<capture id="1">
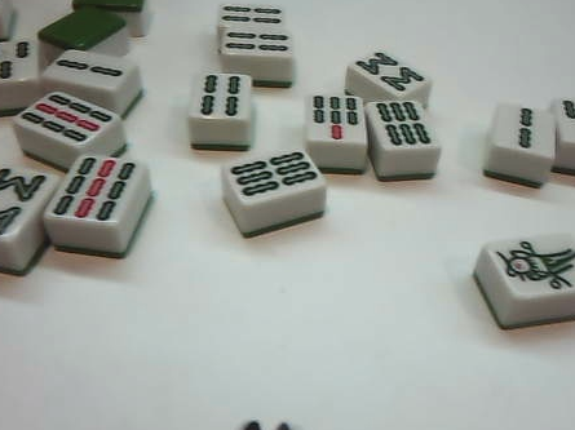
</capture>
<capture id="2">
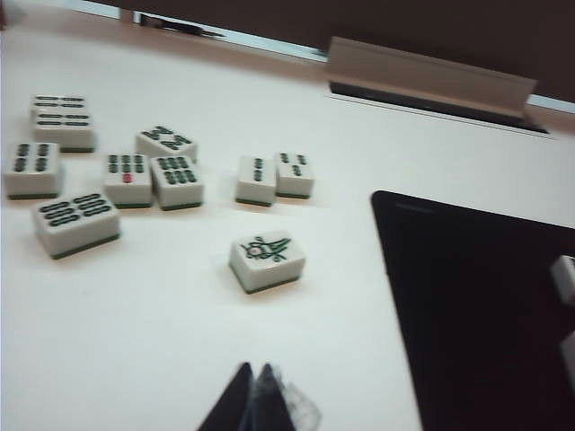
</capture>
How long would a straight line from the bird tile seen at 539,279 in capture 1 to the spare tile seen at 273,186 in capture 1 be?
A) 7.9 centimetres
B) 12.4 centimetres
B
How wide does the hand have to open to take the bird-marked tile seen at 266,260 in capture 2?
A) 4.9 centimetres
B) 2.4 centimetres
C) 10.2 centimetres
A
